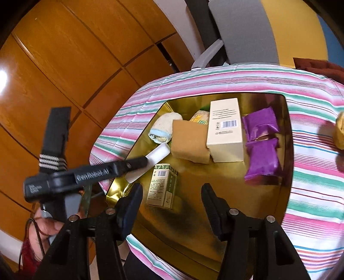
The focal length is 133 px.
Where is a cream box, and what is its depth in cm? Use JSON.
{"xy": [226, 134], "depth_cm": 16.6}
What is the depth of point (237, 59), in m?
0.67
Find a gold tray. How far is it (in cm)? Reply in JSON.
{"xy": [193, 220], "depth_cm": 17.6}
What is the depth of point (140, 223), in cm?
21.5
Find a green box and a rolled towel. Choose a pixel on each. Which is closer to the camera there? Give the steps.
Green box: pixel (161, 186), depth ≈ 19.7 cm
Rolled towel: pixel (162, 129), depth ≈ 26.9 cm
Depths: 19.7 < 26.9
Answer: green box
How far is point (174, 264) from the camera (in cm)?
10.6
